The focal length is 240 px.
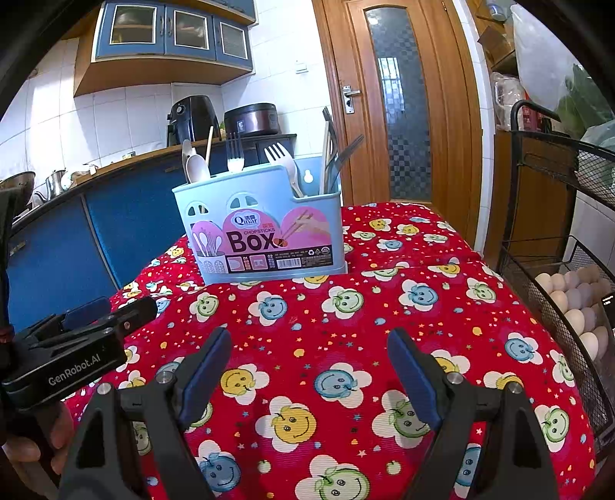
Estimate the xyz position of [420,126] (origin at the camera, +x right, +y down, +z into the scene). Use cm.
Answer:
(62.5, -78.8, 103.7)

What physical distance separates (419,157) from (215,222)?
1.296m

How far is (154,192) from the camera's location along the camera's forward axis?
23.43 inches

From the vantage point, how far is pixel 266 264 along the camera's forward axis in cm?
26.1

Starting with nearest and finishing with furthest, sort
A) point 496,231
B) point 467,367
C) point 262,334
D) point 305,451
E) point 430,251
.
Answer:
point 305,451 → point 467,367 → point 262,334 → point 430,251 → point 496,231

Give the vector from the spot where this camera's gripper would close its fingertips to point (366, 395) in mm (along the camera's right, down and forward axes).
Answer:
(37, 47, 6)

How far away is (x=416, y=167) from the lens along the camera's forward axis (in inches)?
46.19

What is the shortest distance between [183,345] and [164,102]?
1.439 meters

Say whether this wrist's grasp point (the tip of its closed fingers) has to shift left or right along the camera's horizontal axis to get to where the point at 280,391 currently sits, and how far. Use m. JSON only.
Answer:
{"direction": "left", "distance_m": 0.021}

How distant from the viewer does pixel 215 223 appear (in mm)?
242

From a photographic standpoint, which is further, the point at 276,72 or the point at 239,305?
the point at 276,72

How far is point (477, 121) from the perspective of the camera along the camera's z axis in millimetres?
857

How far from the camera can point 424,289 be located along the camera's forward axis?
8.41 inches

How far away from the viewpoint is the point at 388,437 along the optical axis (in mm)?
106

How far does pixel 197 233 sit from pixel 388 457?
0.275 m

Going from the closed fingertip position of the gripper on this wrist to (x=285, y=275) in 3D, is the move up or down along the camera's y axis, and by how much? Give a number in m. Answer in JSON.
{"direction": "up", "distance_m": 0.027}

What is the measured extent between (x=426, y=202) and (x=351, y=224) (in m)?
1.100

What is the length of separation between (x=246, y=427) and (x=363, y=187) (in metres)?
1.417

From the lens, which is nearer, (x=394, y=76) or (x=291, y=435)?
(x=291, y=435)

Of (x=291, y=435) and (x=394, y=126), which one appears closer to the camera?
(x=291, y=435)

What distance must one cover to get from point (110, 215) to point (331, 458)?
0.712 m

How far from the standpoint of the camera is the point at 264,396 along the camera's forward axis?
0.148 meters

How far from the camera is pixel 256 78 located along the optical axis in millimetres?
1176

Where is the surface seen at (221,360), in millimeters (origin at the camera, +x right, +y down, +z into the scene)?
(-39, 42, 96)

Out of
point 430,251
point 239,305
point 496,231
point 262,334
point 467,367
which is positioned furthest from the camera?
point 496,231

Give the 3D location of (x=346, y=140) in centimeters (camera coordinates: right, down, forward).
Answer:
(22.7, -74.7, 123.5)

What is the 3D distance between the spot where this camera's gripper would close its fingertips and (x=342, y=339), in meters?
0.066
